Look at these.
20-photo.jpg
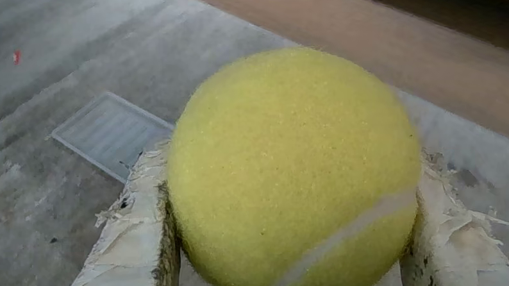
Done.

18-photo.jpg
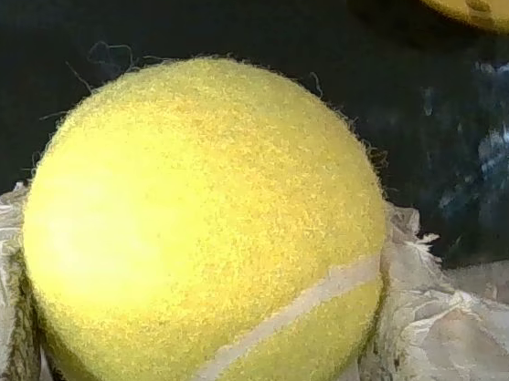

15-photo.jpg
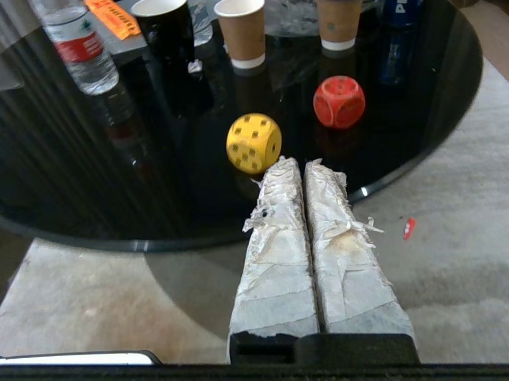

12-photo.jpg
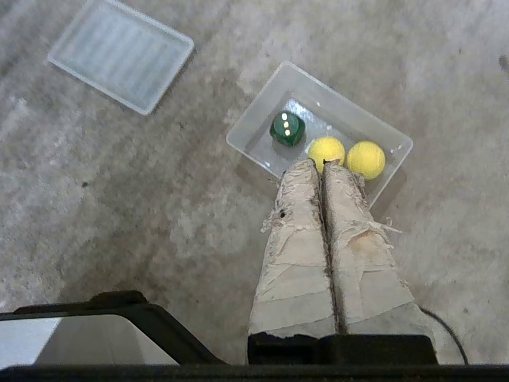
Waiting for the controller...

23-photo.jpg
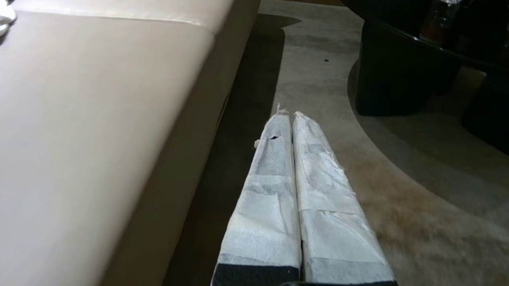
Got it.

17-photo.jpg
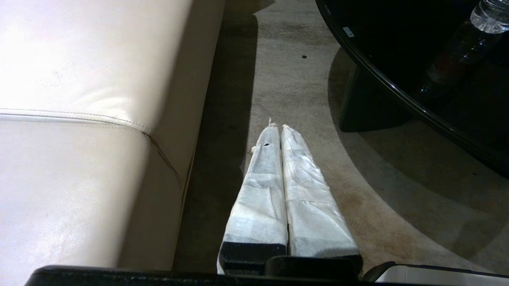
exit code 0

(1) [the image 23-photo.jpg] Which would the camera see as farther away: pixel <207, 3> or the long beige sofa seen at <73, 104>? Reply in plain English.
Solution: Pixel <207, 3> is farther.
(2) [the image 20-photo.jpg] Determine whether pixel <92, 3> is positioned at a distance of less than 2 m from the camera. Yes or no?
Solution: yes
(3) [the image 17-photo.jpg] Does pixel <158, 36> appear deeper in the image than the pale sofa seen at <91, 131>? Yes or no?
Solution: yes
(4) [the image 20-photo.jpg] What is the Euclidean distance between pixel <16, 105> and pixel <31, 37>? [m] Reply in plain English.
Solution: Roughly 0.303 m in a straight line.
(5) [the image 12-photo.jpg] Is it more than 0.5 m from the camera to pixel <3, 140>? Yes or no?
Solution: yes
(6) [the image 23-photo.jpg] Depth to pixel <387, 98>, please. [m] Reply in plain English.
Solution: Maybe 1.106 m.
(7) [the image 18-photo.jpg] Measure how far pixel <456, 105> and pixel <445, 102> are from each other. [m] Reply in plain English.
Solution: Around 0.004 m.
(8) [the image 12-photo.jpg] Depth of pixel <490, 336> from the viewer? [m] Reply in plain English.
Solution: The camera is 0.531 m from pixel <490, 336>.
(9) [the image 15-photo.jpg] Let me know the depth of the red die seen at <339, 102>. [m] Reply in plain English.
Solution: It's 0.415 m away.
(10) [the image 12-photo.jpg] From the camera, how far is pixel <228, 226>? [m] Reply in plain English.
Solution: Close to 0.643 m.
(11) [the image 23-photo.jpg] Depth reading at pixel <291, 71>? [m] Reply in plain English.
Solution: Roughly 1.351 m.
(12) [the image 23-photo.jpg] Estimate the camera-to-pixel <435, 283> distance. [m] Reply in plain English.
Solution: Roughly 0.752 m from the viewpoint.
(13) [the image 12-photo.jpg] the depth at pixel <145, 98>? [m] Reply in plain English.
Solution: The camera is 0.720 m from pixel <145, 98>.
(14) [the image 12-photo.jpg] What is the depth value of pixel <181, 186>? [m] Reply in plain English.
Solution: 0.673 m from the camera.
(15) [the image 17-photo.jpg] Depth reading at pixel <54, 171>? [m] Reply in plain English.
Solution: Roughly 0.303 m from the viewpoint.
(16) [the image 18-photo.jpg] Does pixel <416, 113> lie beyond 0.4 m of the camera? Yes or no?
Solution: no
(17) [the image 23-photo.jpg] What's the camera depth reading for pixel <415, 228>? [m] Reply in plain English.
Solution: Its depth is about 0.853 m.
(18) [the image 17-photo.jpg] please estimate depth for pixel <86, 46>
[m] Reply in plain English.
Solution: 0.401 m, roughly.
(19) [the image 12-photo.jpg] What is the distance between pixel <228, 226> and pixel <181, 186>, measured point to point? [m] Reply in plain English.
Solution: About 0.120 m.
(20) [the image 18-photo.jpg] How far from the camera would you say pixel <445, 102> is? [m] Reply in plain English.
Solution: It's about 0.219 m away.
